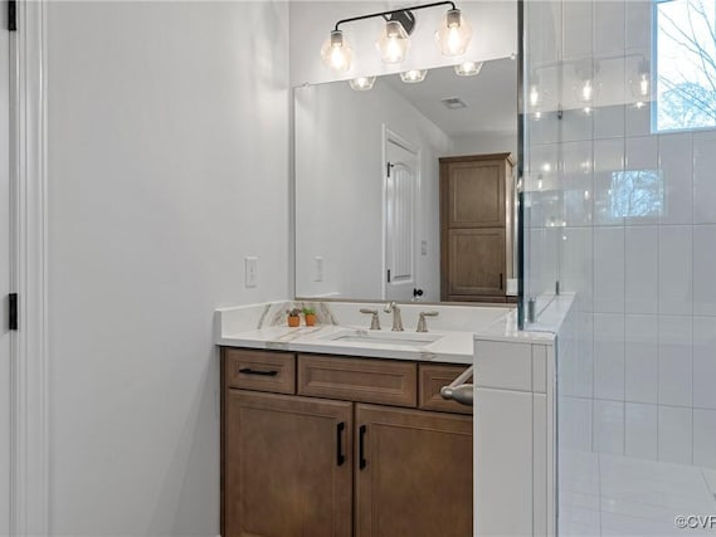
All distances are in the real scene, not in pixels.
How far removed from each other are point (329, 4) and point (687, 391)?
2175mm

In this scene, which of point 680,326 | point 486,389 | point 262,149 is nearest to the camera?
point 486,389

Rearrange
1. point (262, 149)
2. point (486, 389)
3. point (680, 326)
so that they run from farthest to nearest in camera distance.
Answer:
point (262, 149) → point (680, 326) → point (486, 389)

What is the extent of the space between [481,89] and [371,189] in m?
0.63

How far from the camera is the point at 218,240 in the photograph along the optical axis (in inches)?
77.5

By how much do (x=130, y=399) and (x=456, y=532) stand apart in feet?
3.67

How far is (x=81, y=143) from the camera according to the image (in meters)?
1.43

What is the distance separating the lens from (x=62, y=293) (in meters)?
1.37

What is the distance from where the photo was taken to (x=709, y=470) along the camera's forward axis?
1.75m

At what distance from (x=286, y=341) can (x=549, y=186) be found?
1082mm

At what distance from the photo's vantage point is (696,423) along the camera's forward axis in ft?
5.79

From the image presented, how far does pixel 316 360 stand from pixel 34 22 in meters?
1.29

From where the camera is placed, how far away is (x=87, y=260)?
1.45 metres

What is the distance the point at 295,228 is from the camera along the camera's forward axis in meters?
2.45

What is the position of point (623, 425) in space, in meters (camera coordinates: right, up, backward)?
(0.96, -0.57, -1.84)

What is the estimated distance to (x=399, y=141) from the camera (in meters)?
2.27

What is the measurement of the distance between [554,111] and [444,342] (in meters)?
0.88

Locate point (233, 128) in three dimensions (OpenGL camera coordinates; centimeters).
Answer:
(-51, 57, -205)

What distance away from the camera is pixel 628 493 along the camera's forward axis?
5.28ft

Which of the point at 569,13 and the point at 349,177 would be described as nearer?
the point at 569,13

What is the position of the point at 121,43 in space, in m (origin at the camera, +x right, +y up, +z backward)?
(-0.74, 0.70, -1.56)

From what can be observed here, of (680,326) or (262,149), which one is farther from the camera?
(262,149)

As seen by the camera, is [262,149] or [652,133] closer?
[652,133]
